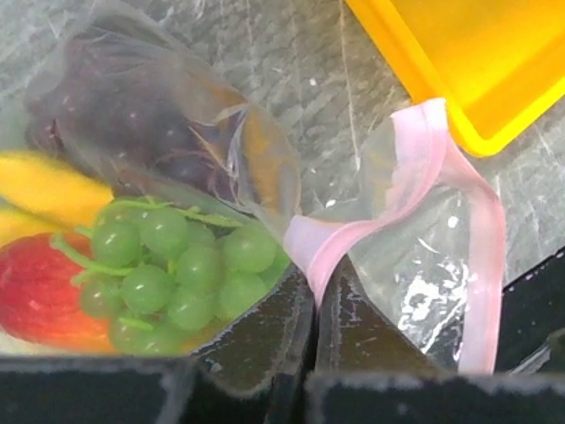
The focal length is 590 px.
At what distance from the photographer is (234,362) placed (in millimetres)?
80

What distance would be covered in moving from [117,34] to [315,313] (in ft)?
1.192

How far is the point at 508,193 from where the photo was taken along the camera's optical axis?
0.488 metres

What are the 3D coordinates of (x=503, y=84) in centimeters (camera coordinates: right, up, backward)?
(19.2, 11.0, -48.6)

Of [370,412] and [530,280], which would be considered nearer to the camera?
[370,412]

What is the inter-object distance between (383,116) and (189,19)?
16.5 cm

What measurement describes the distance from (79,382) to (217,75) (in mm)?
412

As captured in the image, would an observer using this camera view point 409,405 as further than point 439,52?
No

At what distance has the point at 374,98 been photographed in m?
0.462

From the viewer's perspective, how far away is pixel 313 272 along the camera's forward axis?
121mm

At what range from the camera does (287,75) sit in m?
0.447

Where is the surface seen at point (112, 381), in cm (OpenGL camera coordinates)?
(-1.0, -1.0, -3.6)

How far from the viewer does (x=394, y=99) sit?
0.466 metres

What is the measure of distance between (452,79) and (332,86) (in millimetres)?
107

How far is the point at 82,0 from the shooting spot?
0.416 metres

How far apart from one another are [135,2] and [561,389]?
1.440 ft

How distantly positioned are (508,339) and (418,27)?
0.272 metres

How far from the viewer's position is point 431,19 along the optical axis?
0.474 metres

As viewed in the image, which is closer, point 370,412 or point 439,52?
point 370,412

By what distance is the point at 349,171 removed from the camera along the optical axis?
1.496 ft

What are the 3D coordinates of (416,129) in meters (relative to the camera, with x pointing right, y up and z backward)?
(0.039, 0.024, -0.166)
